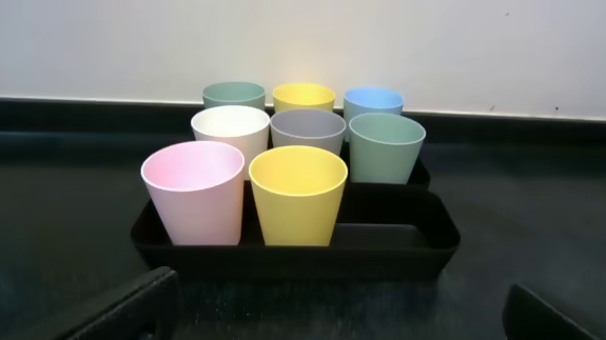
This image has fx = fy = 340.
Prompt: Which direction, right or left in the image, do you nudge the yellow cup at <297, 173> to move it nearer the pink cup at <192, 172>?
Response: Left

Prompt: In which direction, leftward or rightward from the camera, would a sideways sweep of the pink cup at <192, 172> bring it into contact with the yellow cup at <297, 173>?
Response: Rightward

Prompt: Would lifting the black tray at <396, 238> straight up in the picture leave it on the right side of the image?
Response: Yes

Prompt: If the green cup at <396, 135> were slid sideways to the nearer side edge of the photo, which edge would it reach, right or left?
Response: Right

